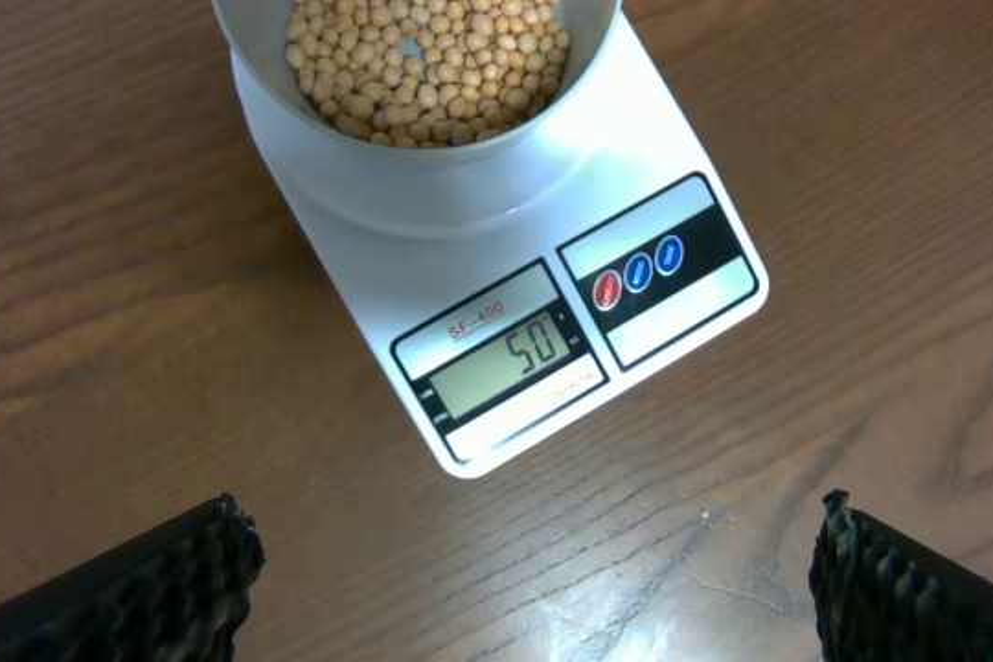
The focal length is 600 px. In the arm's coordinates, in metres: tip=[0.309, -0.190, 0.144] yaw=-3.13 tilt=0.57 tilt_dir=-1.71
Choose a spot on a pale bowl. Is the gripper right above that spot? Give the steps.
Pale bowl: at (407, 175)
Going straight down, the gripper lands at: (503, 458)
Gap right in the image ≈ -0.034 m
Gap up in the image ≈ 0.094 m
Image right, in the arm's axes = (cos(yaw), sin(yaw)) = (cos(-3.13), sin(-3.13)) = (-1.000, -0.012)
Image up, in the arm's axes = (-sin(yaw), cos(yaw)) = (0.012, -1.000)
Move = gap right × image right + gap up × image up = -0.034 × (-1.000, -0.012) + 0.094 × (0.012, -1.000) = (0.035, -0.094) m
Target = tip + move = (0.309, -0.190) + (0.035, -0.094) = (0.344, -0.284) m
Length of the move = √(0.035² + (-0.094)²) = 0.100 m
Lined up (within 0.02 m)? 0.100 ≥ 0.02, so no
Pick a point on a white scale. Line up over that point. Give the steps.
White scale: at (672, 127)
Going straight down, the gripper lands at: (503, 458)
Gap right in the image ≈ 0.065 m
Gap up in the image ≈ 0.130 m
Image right, in the arm's axes = (cos(yaw), sin(yaw)) = (cos(-3.13), sin(-3.13)) = (-1.000, -0.012)
Image up, in the arm's axes = (-sin(yaw), cos(yaw)) = (0.012, -1.000)
Move = gap right × image right + gap up × image up = 0.065 × (-1.000, -0.012) + 0.130 × (0.012, -1.000) = (-0.063, -0.131) m
Target = tip + move = (0.309, -0.190) + (-0.063, -0.131) = (0.246, -0.321) m
Length of the move = √((-0.063)² + (-0.131)²) = 0.145 m
Lined up before the move (within 0.02 m)? 0.145 ≥ 0.02, so no
